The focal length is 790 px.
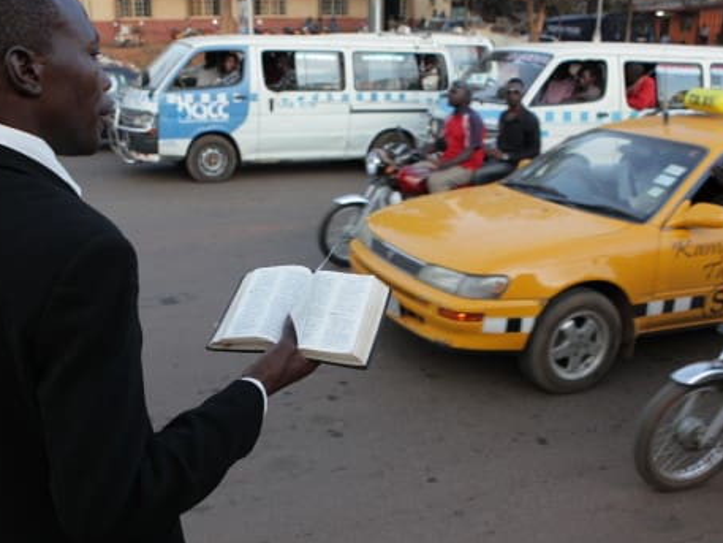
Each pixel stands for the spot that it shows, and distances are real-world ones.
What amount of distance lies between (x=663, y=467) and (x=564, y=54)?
7164mm

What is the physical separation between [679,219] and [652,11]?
41088 mm

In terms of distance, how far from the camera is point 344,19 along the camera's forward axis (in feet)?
140

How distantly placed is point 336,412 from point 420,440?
518mm

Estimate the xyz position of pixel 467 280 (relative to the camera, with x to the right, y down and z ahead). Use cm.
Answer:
(58, 5, 446)

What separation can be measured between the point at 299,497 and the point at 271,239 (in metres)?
4.62

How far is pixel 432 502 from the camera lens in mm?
3583

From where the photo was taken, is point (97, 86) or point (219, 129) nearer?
point (97, 86)

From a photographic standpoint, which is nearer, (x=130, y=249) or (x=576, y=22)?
(x=130, y=249)

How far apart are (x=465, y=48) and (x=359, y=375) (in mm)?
9147

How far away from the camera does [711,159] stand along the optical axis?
4.92 m

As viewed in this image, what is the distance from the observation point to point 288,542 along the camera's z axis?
3237 millimetres

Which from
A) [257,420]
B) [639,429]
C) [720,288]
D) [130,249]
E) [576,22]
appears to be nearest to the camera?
[130,249]

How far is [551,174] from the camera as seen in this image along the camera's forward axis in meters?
5.56

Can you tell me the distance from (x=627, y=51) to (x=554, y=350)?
6.76 metres

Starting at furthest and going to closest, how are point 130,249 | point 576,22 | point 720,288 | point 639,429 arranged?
point 576,22, point 720,288, point 639,429, point 130,249

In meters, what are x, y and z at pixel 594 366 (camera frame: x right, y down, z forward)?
(1.35, 0.56, 4.78)

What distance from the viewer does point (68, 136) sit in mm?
1229

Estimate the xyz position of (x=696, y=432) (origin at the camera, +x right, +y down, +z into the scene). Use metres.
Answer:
(1.49, 0.72, 3.68)

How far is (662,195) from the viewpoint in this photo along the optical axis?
489 centimetres

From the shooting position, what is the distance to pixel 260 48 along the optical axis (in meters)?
10.8

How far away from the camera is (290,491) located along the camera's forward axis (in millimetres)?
3600

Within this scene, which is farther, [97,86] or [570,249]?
[570,249]
